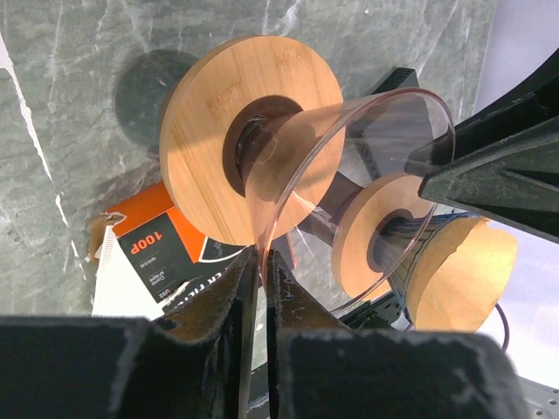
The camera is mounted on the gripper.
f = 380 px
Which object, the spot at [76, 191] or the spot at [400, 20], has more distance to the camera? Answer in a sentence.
I think the spot at [400, 20].
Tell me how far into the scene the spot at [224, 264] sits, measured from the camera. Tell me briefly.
Approximately 34.2 centimeters.
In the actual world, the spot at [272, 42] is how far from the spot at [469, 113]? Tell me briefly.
52.3 centimeters
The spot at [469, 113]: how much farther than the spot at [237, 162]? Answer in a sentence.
That's about 40.1 centimeters.
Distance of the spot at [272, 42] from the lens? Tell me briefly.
Depth: 19.1 centimeters.
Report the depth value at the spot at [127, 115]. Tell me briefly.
Close to 29.8 centimeters.
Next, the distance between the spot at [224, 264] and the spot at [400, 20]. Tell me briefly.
About 34.3 centimeters apart.
